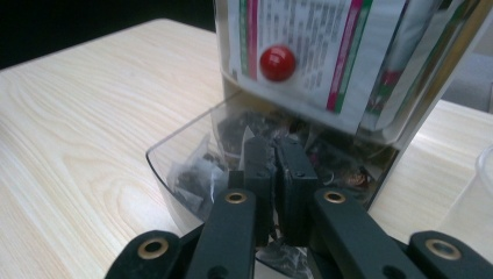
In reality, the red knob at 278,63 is 1.6 cm wide.
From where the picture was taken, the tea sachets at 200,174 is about 15.5 cm away.
